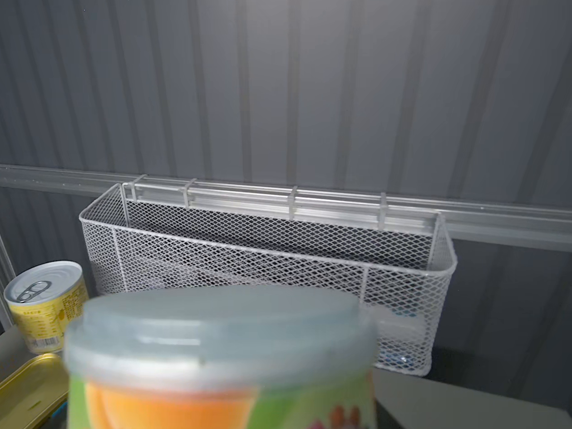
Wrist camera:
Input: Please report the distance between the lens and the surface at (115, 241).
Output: 31 centimetres
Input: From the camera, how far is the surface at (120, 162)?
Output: 43 centimetres
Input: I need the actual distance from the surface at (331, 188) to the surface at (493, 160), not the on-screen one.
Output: 15 centimetres
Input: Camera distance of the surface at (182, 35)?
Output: 34 centimetres
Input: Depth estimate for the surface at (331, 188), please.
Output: 38 centimetres
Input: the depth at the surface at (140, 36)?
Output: 35 centimetres
